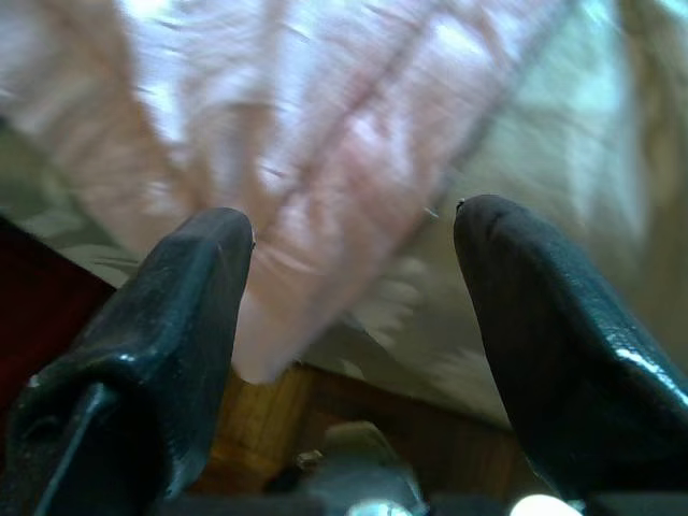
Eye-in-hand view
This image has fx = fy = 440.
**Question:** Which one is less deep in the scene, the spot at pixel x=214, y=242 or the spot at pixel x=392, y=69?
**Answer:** The spot at pixel x=214, y=242.

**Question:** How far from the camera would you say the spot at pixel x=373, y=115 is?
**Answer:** 0.16 m.

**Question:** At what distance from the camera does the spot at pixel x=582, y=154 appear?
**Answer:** 0.16 m.

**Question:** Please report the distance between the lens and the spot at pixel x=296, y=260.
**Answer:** 0.17 m.

